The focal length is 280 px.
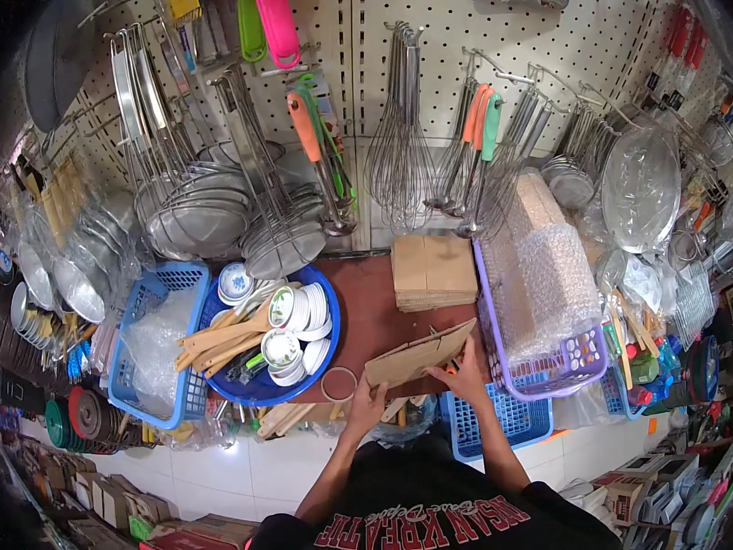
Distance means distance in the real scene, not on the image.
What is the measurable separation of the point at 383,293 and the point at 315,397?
32.5 centimetres

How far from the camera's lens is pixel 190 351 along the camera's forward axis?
1.541 feet

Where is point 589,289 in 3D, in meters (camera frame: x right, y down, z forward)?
(0.349, 0.023, 0.340)

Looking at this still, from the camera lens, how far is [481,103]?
310mm

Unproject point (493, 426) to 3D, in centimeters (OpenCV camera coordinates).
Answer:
(22.2, 27.1, 41.3)

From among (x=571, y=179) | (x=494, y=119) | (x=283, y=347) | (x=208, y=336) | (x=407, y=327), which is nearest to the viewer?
(x=494, y=119)

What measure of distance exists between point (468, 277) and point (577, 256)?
0.32 metres

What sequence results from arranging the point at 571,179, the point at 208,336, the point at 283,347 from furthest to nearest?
the point at 283,347, the point at 208,336, the point at 571,179

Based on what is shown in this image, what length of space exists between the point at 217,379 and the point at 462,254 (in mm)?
656

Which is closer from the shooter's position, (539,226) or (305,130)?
(305,130)

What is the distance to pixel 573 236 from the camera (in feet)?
1.26

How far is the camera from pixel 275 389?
0.56m

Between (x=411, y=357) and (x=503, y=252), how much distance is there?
0.989 feet

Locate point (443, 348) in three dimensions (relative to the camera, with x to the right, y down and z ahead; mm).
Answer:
(133, 129, 470)

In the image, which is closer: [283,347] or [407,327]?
[283,347]

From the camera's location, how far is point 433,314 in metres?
0.71

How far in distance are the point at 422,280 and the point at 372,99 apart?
424 mm

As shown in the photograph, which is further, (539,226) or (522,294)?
(522,294)

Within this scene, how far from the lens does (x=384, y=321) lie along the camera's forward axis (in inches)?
27.95

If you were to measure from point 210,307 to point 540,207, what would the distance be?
754 mm

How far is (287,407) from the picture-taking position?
0.89 m

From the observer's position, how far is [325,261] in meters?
0.80

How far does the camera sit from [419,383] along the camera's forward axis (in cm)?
62.7
